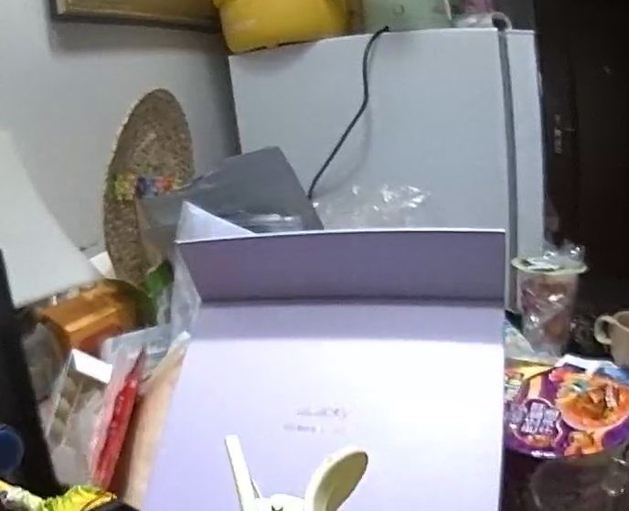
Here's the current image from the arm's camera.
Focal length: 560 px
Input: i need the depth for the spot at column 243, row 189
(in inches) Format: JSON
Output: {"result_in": 20.8}
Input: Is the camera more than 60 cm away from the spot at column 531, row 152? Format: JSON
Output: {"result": true}
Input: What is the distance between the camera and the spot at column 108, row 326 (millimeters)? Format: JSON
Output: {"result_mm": 556}
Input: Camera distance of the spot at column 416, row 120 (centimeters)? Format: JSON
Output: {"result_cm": 88.0}
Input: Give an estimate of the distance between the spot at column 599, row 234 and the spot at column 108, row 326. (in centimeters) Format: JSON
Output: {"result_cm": 352.2}
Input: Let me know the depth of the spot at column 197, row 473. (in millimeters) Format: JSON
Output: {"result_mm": 331}
